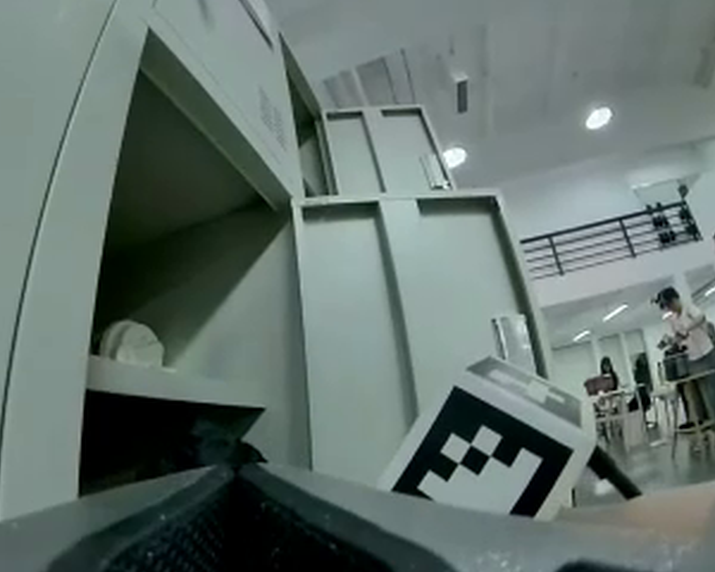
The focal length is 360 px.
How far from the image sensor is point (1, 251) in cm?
7.4

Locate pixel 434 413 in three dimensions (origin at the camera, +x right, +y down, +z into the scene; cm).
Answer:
(3.2, 5.0, 14.6)

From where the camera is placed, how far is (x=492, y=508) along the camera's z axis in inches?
4.89

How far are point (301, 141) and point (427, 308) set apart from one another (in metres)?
0.633

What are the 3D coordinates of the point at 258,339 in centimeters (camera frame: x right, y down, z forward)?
(-10.7, 6.0, 38.5)

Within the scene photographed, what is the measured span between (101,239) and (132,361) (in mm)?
282

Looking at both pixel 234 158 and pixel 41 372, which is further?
pixel 234 158

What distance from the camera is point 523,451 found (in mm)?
128

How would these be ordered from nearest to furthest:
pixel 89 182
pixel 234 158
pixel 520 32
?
pixel 89 182, pixel 234 158, pixel 520 32

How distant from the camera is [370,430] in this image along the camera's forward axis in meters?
0.345

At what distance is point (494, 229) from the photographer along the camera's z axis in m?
0.454

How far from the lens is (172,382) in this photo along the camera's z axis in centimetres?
21.6

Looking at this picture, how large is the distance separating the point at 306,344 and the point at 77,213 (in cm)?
27.2

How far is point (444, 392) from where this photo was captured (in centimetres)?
14.8

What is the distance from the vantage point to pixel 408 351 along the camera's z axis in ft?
1.218

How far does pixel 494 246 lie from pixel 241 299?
306mm

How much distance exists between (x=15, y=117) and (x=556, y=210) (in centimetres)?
673.8

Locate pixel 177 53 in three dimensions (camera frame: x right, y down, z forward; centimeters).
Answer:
(-11.9, -17.6, 21.4)

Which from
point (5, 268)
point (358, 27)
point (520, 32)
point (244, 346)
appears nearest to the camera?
point (5, 268)

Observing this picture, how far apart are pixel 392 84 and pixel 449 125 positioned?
117.0 centimetres

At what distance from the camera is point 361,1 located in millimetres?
1468

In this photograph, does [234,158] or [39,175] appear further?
[234,158]

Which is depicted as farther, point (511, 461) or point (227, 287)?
point (227, 287)
